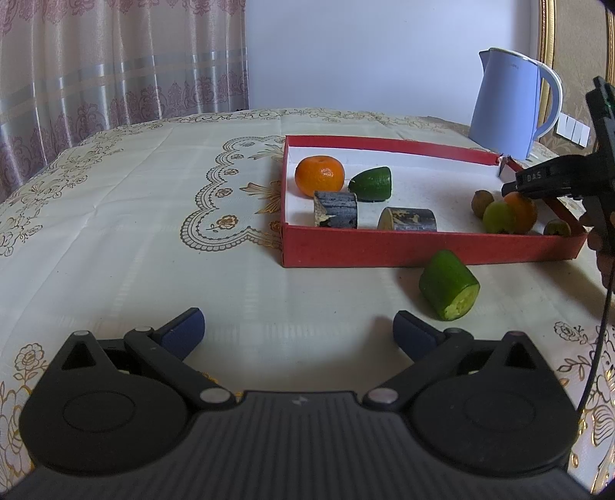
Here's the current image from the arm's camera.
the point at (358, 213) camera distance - 24.1cm.
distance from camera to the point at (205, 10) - 80.1cm.
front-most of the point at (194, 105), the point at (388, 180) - The point at (388, 180).
